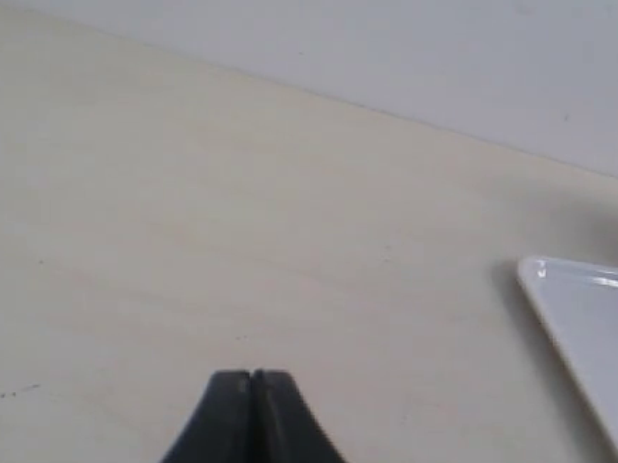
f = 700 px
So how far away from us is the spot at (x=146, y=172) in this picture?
roughly 50.4 centimetres
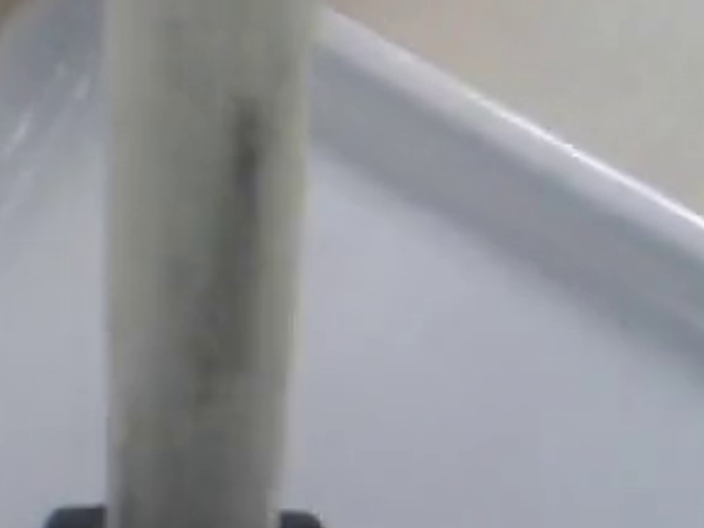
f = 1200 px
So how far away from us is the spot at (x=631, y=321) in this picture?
roughly 21.5 centimetres
